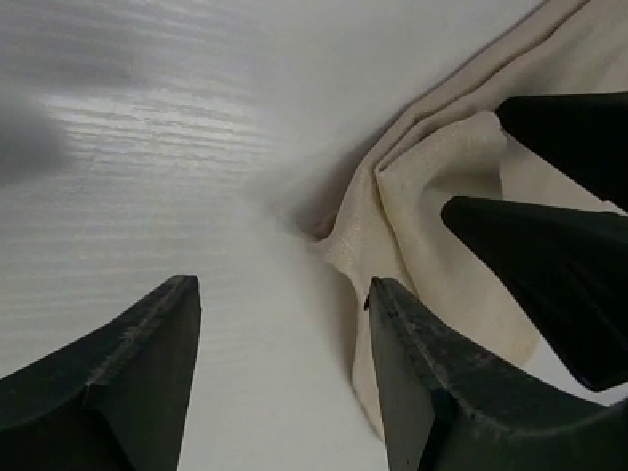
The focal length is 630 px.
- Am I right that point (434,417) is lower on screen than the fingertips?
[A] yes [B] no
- A
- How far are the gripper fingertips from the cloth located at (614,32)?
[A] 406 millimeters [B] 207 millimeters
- B
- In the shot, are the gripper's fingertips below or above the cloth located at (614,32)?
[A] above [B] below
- B
